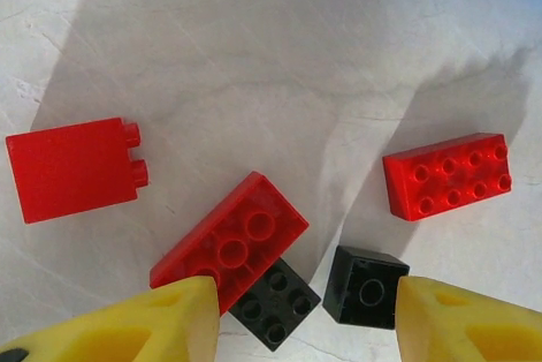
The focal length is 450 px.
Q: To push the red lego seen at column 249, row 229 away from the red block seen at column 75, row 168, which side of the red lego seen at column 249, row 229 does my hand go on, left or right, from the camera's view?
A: left
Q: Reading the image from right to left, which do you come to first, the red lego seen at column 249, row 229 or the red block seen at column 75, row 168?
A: the red lego
